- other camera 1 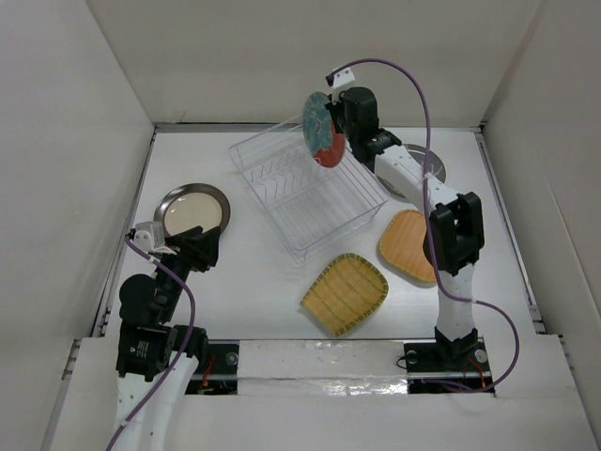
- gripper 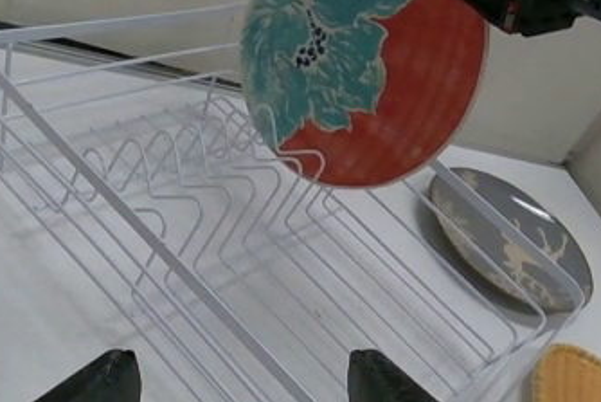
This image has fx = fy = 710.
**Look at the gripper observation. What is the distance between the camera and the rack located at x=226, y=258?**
59.1 cm

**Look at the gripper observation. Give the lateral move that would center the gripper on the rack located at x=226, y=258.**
2.8 cm left

